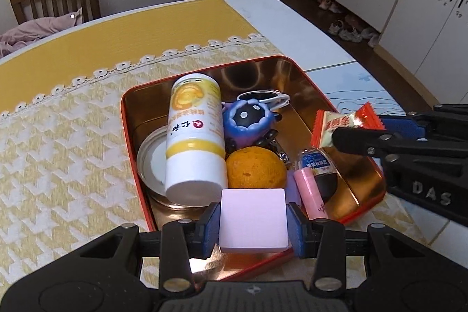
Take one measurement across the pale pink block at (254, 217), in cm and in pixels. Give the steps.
Real span ≈ 3.7 cm
Endpoints: (254, 188), (254, 253)
Span in pixels = 253 - 188 = 65 px
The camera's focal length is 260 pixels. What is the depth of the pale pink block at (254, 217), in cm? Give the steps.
Depth = focal length × real span / span in pixels = 260 × 3.7 / 65 = 14.8 cm
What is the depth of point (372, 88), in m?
0.374
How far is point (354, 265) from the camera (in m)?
0.210
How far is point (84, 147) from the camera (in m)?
0.243
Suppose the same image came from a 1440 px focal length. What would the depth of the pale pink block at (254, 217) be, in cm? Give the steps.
Depth = focal length × real span / span in pixels = 1440 × 3.7 / 65 = 82.0 cm
